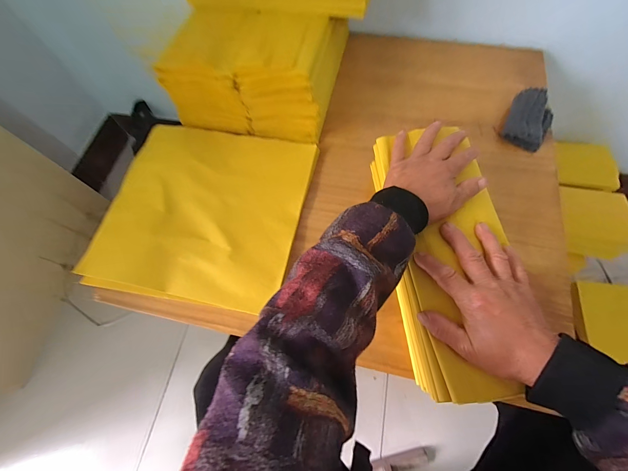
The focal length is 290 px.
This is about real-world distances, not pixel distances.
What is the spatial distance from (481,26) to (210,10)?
95.5cm

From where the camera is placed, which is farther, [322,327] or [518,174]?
[518,174]

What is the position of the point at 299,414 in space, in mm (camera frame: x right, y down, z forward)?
(-8, 104, 168)

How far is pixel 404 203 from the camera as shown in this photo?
0.294 meters

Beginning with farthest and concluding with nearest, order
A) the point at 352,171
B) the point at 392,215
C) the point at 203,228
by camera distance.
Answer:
1. the point at 352,171
2. the point at 203,228
3. the point at 392,215

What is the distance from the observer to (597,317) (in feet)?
2.428

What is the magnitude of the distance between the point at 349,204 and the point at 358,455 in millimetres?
392

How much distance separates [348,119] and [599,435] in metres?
0.517

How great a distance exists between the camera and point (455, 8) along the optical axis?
1.035 metres

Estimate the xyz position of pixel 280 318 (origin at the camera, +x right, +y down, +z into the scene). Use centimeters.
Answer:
(-2.3, 5.9, 20.5)

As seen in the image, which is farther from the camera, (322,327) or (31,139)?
(31,139)

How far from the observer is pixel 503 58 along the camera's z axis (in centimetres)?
56.9

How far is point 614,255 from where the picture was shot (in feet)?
2.059

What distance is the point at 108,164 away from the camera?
1.104 metres

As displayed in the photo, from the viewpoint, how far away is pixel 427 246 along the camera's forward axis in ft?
1.093

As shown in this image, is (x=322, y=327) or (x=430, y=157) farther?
(x=430, y=157)

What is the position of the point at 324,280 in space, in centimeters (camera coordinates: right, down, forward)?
(0.8, 3.7, 23.3)

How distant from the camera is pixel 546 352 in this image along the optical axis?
24.5 cm

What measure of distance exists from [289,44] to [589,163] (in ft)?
2.495

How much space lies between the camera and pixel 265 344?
19.2 centimetres

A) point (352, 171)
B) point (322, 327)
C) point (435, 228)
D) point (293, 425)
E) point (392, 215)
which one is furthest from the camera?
point (352, 171)

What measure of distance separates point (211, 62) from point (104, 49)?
90.5 centimetres

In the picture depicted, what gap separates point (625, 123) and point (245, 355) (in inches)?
49.20
